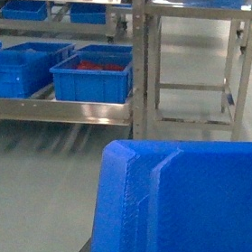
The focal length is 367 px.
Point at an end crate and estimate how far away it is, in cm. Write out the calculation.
Position in the image: (92, 77)
Edge pixels: (53, 76), (131, 79)
Size in the image = √((131 - 53)² + (79 - 76)²) = 78 px
Physical size ≈ 35.7 cm
Depth = focal length × physical size / size in the image = 367 × 35.7 / 78 = 168.0 cm
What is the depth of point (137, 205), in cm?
6.6
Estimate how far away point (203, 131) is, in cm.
233.3
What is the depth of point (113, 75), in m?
1.675
